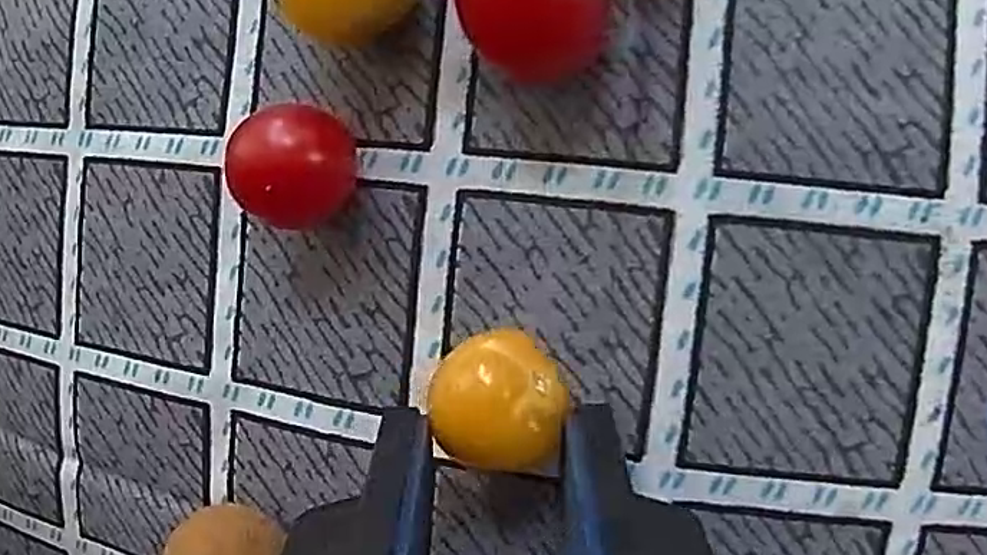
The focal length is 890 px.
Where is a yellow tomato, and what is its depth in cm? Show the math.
Pixel: (499, 397)
Edge pixels: (476, 468), (520, 331)
Size in the image = sqrt((520 - 476)**2 + (468 - 331)**2) = 144 px
Real size ~ 2.0 cm
Distance = focal length * real size / size in the image = 890 * 2.0 / 144 = 12.4 cm
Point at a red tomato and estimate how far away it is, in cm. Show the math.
Pixel: (293, 171)
Edge pixels: (224, 166), (356, 166)
Size in the image = 356 - 224 = 132 px
Real size ~ 2.0 cm
Distance = focal length * real size / size in the image = 890 * 2.0 / 132 = 13.5 cm
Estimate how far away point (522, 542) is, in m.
0.134
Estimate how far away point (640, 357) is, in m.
0.128
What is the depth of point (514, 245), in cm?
13.3
